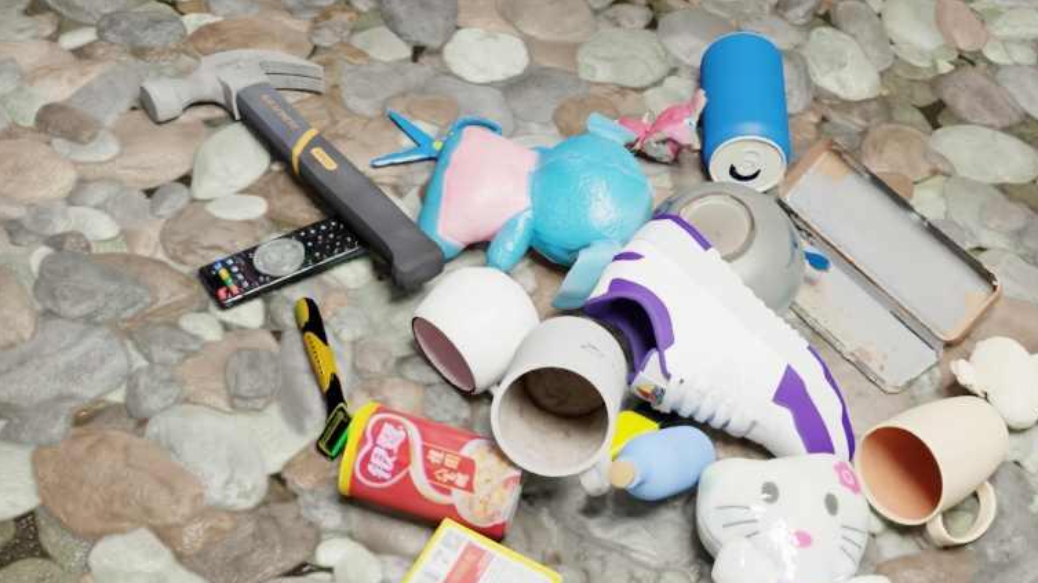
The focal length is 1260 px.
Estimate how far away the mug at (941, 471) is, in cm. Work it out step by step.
Edges: (855, 459), (1005, 458)
Actual span across the line of sight ≈ 11.6 cm
Span in the image = √((1005 − 855)² + (459 − 458)²) = 150 px
Depth = focal length × actual span / span in the image = 1260 × 11.6 / 150 = 97.4 cm
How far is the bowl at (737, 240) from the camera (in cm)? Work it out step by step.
Edges: (664, 199), (792, 302)
Actual span across the line of sight ≈ 13.5 cm
Span in the image = √((792 − 664)² + (302 − 199)²) = 164 px
Depth = focal length × actual span / span in the image = 1260 × 13.5 / 164 = 103.7 cm
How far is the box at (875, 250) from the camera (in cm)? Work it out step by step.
Edges: (783, 181), (966, 337)
Actual span across the line of sight ≈ 20.9 cm
Span in the image = √((966 − 783)² + (337 − 181)²) = 240 px
Depth = focal length × actual span / span in the image = 1260 × 20.9 / 240 = 109.7 cm
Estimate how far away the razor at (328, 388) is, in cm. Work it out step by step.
Edges: (309, 298), (335, 459)
Actual span across the line of sight ≈ 12.1 cm
Span in the image = √((335 − 309)² + (459 − 298)²) = 163 px
Depth = focal length × actual span / span in the image = 1260 × 12.1 / 163 = 93.5 cm
